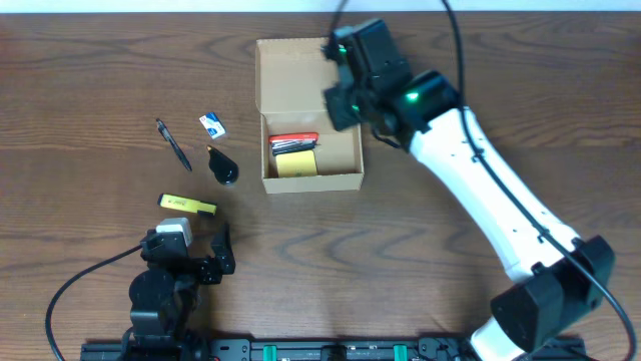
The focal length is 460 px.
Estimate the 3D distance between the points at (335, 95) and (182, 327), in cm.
39.2
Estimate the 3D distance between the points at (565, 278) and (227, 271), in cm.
48.7
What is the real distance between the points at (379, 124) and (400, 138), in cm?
2.9
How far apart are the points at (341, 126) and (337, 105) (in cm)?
3.1
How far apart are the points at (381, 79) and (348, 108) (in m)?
0.12
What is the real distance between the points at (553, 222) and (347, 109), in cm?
31.7
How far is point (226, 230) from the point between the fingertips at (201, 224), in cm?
5.3
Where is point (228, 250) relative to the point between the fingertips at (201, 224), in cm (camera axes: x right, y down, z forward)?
5.2, 4.0, -2.9
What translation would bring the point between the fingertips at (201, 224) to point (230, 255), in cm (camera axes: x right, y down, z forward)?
5.6, 4.8, -3.3
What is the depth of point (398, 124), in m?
0.50
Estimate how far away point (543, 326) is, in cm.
43.2
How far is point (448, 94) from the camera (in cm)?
48.9
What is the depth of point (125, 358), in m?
0.60
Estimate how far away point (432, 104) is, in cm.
48.5
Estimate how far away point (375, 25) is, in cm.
52.0
